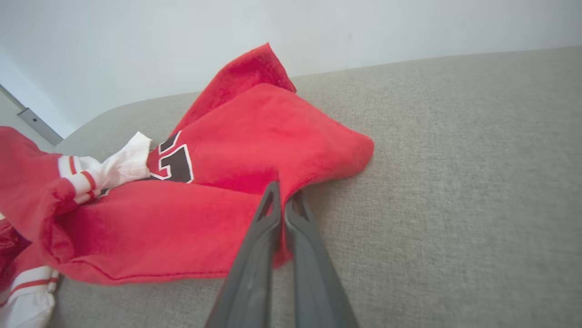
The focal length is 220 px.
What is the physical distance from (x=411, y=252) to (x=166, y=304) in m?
0.15

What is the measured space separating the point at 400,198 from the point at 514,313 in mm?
72

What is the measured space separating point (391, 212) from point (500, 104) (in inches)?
5.25

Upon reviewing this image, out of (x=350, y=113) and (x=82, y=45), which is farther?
(x=82, y=45)

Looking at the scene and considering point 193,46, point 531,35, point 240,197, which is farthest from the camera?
point 193,46

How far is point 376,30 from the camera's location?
15.53 inches

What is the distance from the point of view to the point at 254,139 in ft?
0.56

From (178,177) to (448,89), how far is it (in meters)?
0.25

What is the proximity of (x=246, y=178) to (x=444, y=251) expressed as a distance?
125mm

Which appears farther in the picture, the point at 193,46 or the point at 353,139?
the point at 193,46

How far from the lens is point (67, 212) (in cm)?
16.1

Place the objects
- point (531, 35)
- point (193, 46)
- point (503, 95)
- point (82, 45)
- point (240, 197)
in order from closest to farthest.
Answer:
point (240, 197) → point (503, 95) → point (531, 35) → point (193, 46) → point (82, 45)

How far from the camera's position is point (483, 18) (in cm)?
34.0

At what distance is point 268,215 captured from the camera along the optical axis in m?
0.09

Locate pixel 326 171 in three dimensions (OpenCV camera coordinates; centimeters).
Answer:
(2.0, -0.6, 12.8)

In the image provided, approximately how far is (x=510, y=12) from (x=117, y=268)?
588 millimetres

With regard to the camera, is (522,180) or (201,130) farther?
(201,130)

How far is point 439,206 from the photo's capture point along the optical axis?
0.13 meters

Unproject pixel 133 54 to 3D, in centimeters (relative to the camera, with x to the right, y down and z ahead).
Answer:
(-41.4, -33.0, 55.9)

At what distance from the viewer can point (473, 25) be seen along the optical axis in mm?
350

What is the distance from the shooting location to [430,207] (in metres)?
0.13

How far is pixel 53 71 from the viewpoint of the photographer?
67.5 centimetres

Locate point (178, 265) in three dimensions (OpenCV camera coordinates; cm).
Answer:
(-6.8, 5.0, 13.0)
